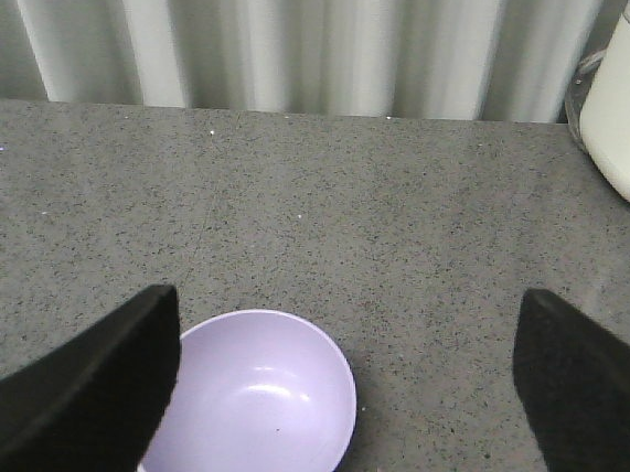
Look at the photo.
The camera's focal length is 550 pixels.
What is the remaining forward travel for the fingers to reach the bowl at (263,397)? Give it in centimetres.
20.4
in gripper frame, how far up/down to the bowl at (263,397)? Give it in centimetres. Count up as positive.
-20.1
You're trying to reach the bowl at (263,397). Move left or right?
left
